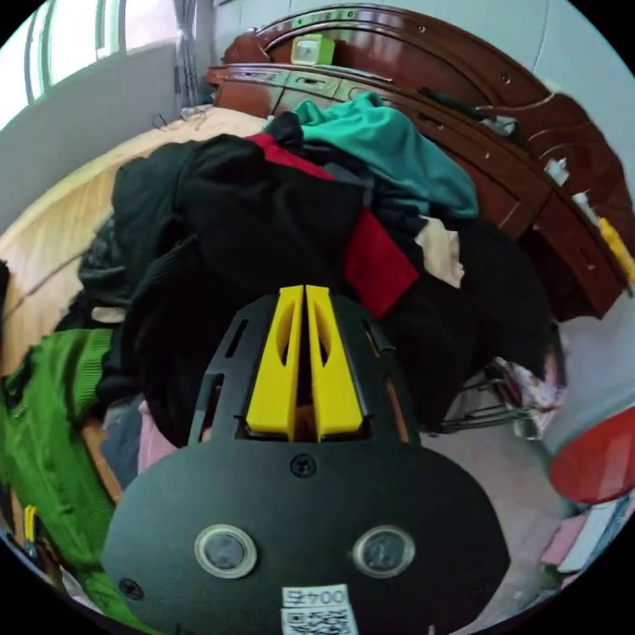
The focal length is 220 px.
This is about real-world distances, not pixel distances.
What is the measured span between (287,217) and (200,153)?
203mm

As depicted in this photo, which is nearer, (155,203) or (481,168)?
(155,203)

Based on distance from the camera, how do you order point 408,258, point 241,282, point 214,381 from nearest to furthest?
1. point 214,381
2. point 241,282
3. point 408,258

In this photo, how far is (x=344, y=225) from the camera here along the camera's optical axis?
310 millimetres

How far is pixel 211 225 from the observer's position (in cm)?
22.5

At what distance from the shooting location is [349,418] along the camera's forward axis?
6.4 centimetres

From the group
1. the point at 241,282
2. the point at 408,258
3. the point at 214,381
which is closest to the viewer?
the point at 214,381

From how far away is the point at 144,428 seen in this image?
0.836ft

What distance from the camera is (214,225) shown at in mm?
226

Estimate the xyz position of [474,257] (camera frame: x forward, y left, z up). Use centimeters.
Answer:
(40.5, -35.4, 12.7)

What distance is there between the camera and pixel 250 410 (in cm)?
6.5

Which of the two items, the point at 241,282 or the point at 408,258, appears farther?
the point at 408,258

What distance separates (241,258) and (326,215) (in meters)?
0.150

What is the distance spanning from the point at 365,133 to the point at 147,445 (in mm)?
750

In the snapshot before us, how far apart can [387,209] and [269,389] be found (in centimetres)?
44.2

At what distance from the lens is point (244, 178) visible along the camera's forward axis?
0.269 m

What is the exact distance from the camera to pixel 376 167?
407 millimetres

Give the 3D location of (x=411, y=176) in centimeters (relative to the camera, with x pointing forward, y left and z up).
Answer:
(41.2, -22.2, 32.0)

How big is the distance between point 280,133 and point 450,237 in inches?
17.98

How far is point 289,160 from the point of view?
0.349 metres

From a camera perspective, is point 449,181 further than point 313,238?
Yes

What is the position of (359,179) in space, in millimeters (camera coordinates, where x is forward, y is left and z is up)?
(414, -95, 300)

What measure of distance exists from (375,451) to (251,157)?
14.99 inches
